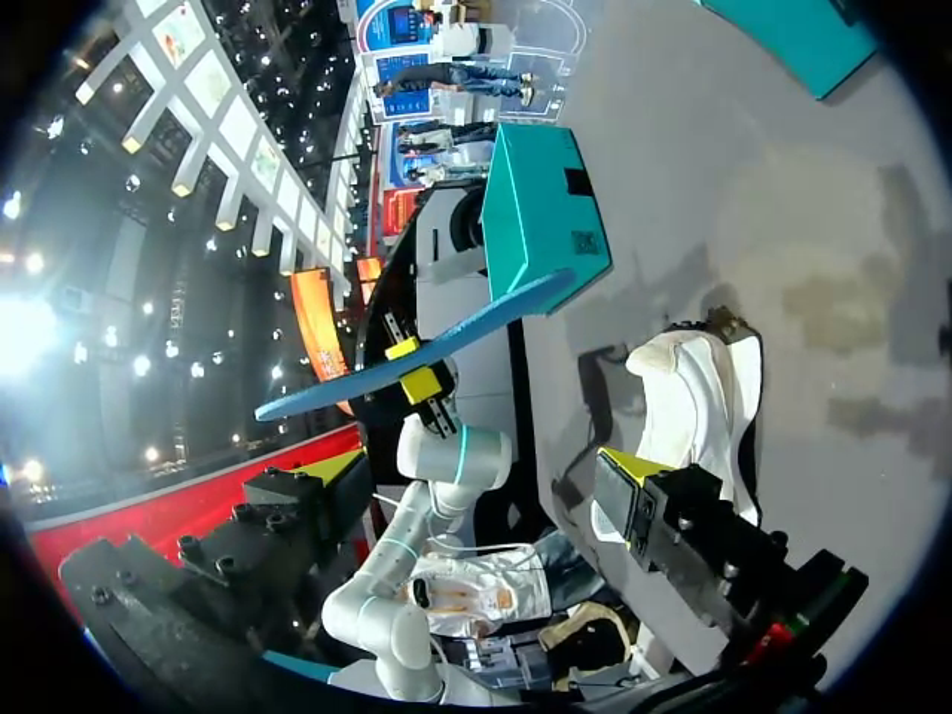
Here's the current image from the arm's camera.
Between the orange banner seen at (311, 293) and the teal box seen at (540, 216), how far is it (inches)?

291.5 inches

